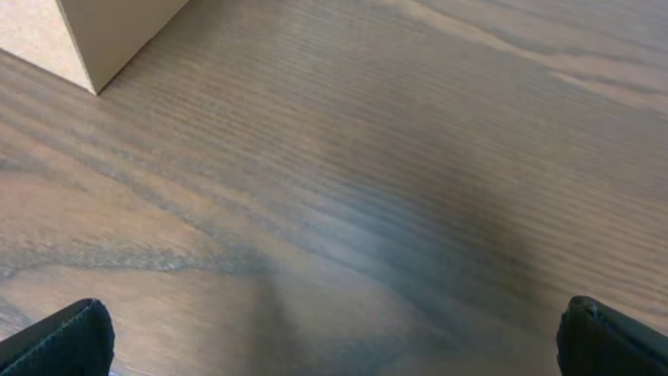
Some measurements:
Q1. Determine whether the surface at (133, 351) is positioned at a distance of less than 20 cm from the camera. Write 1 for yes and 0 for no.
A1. 1

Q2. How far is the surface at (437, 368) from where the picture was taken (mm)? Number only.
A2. 191

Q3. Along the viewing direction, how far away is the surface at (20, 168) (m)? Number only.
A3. 0.197

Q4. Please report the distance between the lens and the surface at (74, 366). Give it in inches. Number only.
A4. 3.4

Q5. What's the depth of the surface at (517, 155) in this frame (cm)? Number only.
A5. 25.0

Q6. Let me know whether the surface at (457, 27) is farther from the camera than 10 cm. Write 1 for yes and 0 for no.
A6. 1

